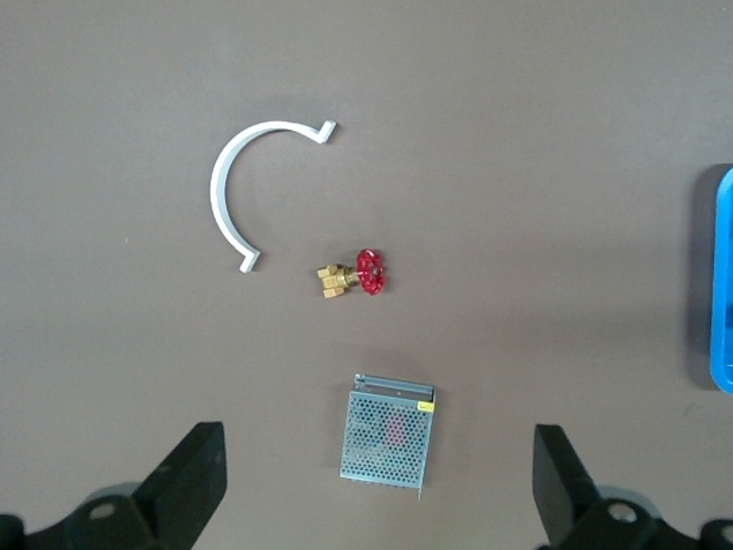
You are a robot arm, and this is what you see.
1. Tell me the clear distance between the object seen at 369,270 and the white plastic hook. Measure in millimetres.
67 millimetres
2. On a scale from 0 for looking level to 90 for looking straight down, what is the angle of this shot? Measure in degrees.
77°
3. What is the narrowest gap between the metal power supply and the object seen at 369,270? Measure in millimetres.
104 millimetres
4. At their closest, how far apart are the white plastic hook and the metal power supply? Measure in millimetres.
177 millimetres
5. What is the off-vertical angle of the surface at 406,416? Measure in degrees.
88°
